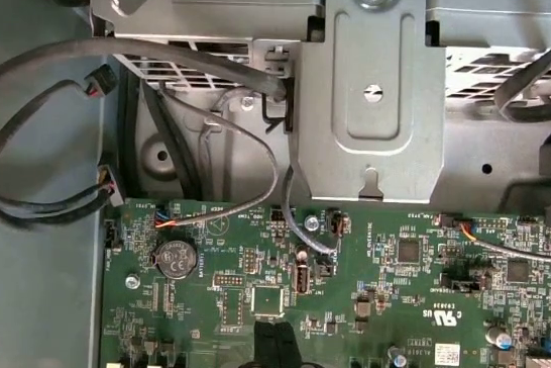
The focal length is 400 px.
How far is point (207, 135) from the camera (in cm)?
23.1
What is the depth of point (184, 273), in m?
0.208
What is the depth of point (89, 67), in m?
0.183
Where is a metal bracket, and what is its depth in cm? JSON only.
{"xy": [369, 100], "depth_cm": 13.1}
